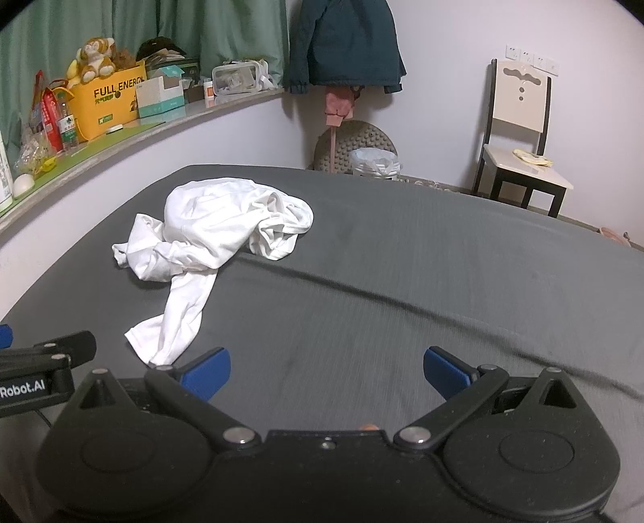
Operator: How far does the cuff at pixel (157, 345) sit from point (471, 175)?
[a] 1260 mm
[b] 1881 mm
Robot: b
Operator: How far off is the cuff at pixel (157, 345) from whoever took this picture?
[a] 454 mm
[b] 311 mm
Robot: b
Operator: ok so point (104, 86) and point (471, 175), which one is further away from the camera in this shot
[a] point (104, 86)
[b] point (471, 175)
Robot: b
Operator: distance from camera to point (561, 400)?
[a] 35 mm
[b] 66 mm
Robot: b
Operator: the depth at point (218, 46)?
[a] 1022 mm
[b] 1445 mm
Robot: a
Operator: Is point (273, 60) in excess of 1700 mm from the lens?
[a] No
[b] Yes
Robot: a
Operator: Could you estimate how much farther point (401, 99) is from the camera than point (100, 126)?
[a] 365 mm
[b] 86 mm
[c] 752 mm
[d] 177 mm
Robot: c
